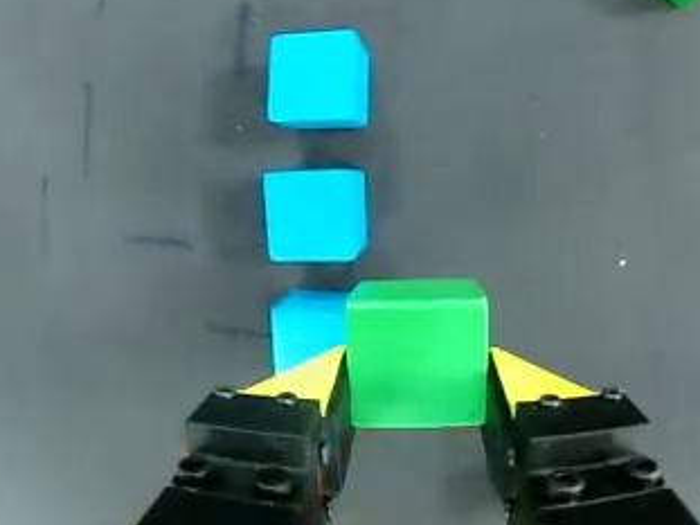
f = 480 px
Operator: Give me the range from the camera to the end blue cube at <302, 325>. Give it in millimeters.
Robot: about 162 millimeters
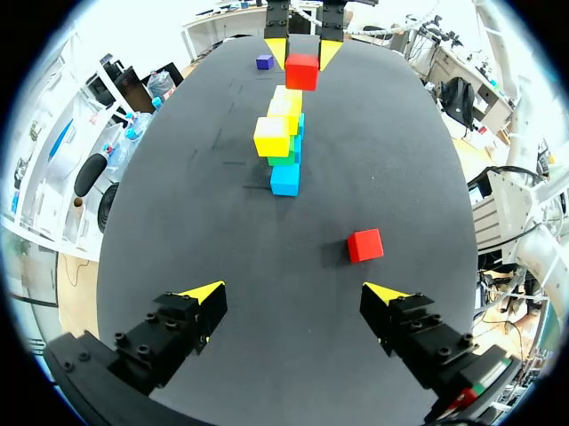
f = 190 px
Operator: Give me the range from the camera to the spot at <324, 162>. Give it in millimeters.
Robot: about 249 millimeters
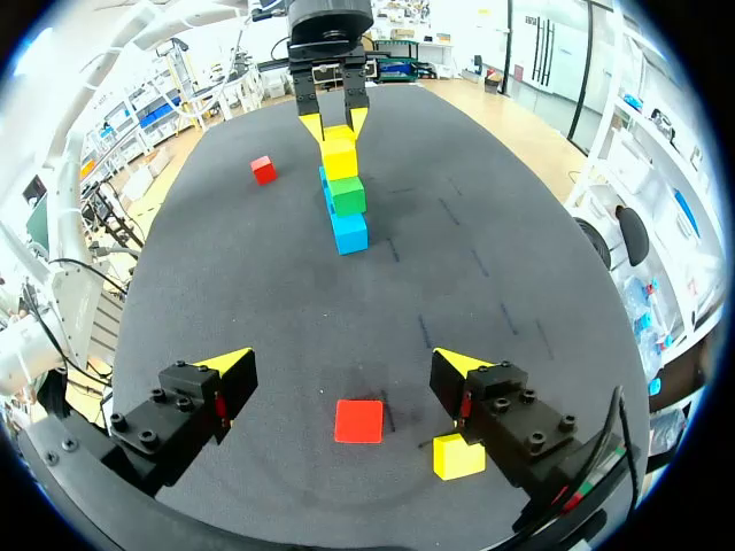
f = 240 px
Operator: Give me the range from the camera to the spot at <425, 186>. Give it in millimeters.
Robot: about 294 millimeters
